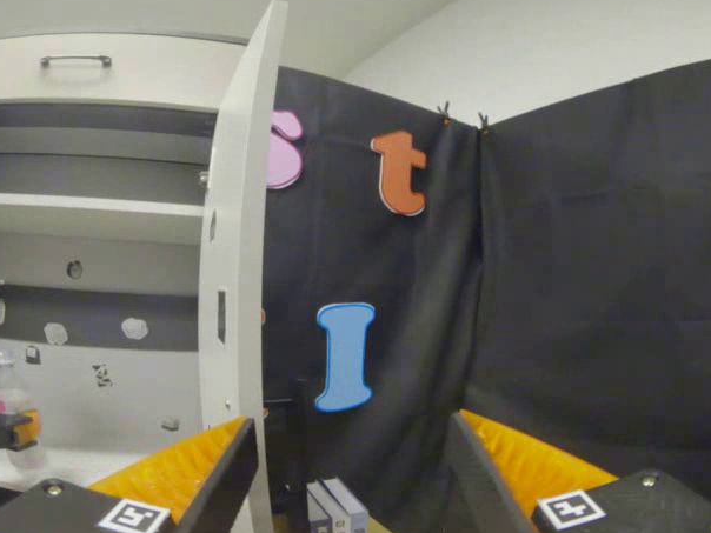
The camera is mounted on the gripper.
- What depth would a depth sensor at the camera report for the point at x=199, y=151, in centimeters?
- around 53.7 cm
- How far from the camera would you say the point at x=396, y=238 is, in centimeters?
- around 90.4 cm
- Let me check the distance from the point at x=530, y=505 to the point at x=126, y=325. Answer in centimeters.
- around 70.5 cm
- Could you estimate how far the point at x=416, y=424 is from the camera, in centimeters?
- around 94.2 cm
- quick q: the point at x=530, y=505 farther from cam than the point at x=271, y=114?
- no
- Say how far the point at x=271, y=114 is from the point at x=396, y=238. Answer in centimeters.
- around 70.1 cm
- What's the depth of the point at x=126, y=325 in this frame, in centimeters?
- around 59.7 cm
